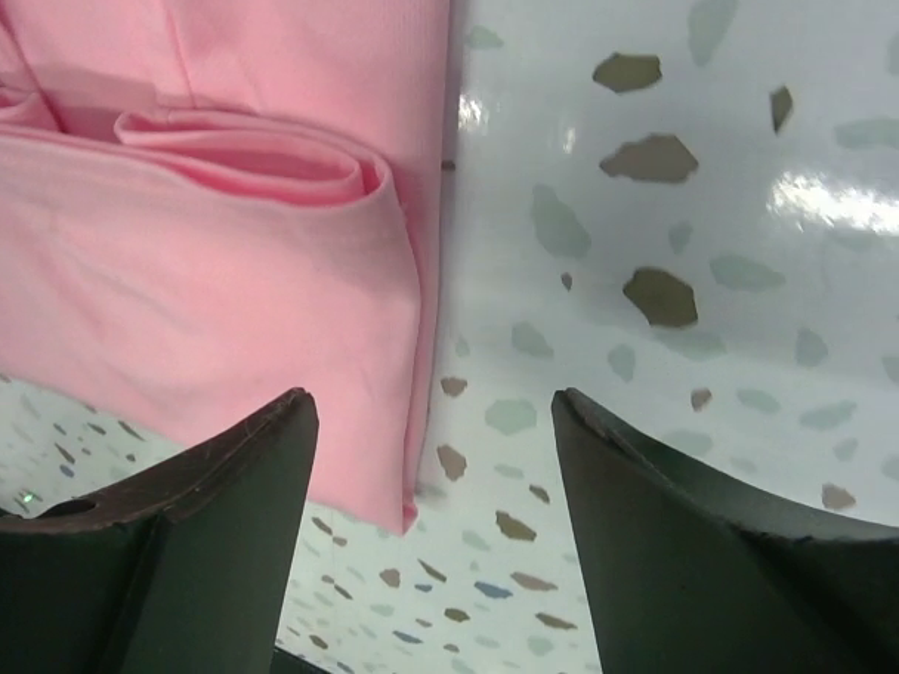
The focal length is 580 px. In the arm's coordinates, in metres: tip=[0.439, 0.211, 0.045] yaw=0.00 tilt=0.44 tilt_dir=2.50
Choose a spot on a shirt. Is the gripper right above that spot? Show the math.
Shirt: pixel (175, 262)
Going straight down, the gripper lands at: (479, 315)
Offset right in the picture ≈ -0.103 m
Offset up in the picture ≈ 0.007 m
Picture right, in the arm's axes = (cos(yaw), sin(yaw)) = (cos(0.00), sin(0.00)) = (1.000, 0.000)
Picture up, in the arm's axes = (-sin(yaw), cos(yaw)) = (0.000, 1.000)
Move = offset right * picture right + offset up * picture up = -0.103 * (1.000, 0.000) + 0.007 * (0.000, 1.000) = (-0.103, 0.007) m
New position = tip + move = (0.439, 0.211) + (-0.103, 0.007) = (0.336, 0.218) m
Length of the move = sqrt((-0.103)^2 + 0.007^2) = 0.103 m
Lined up (within 0.02 m)? 0.103 >= 0.02, so no
